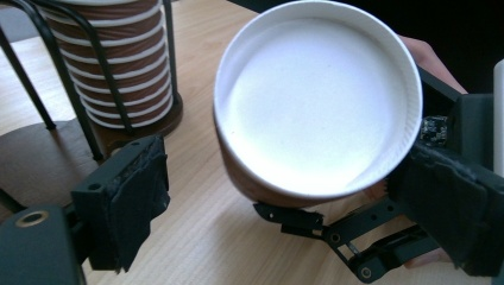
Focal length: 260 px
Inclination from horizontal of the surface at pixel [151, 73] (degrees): 87
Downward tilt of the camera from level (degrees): 45
